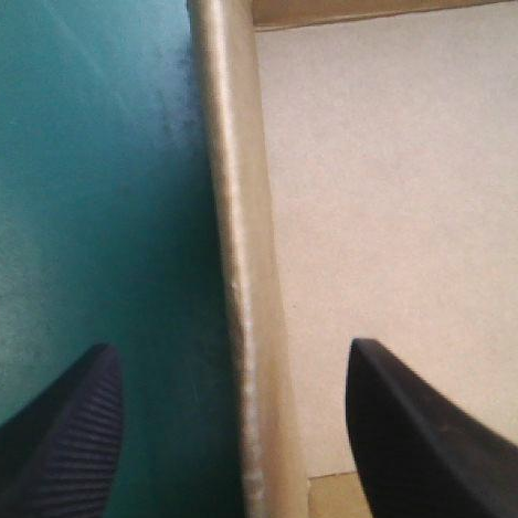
From the tips of the fingers, how far forward along the approach axis is the box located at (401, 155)?
A: 22.4 cm
B: 10.4 cm
Answer: B: 10.4 cm
From the wrist camera, does the box show up left or right of the gripper?
A: left
B: right
Answer: B: right
In the image seen by the wrist camera, must the arm shift upward or downward to aim at the box?
A: up
B: down
Answer: A: up
